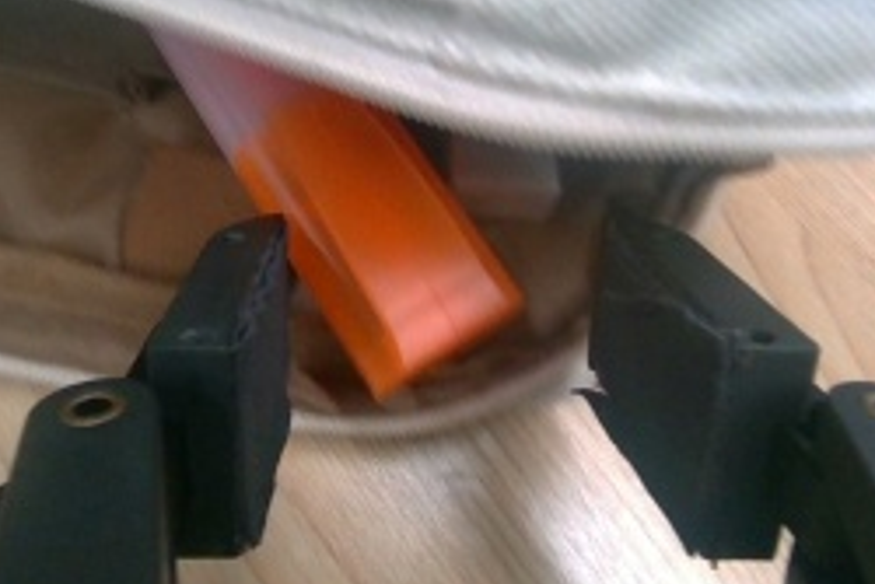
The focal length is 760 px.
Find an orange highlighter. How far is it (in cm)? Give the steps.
Pixel: (418, 292)
Opposite edges: (276, 212), (403, 132)
Size in pixels = √((403 - 276)² + (212 - 132)²) = 150 px
Real size ≈ 1.8 cm
Depth = focal length × real size / size in pixels = 760 × 1.8 / 150 = 9.1 cm
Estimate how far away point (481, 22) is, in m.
0.067
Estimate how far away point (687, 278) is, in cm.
8.0
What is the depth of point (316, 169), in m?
0.089
